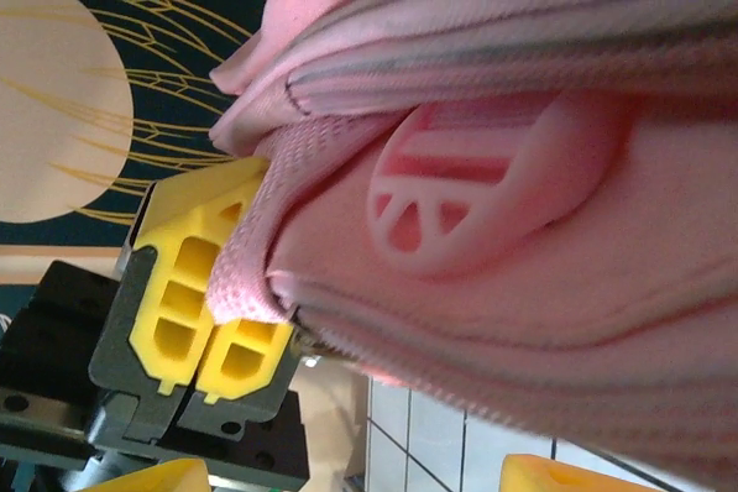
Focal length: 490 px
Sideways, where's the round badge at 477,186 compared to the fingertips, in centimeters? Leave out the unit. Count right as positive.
1.5

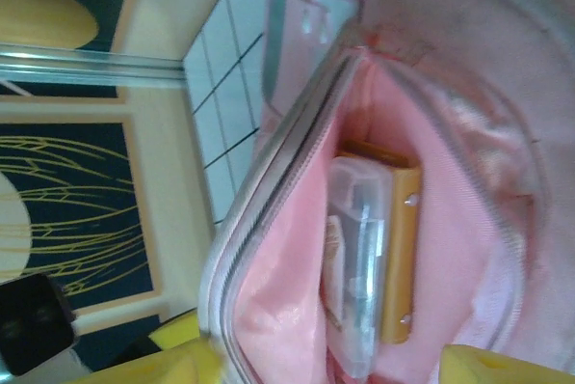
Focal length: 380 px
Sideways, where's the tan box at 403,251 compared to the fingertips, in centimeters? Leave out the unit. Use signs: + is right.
4.7

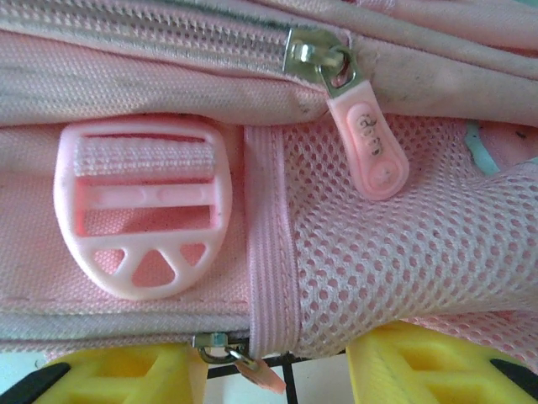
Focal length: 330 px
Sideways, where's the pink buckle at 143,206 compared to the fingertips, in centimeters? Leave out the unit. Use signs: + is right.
-2.6

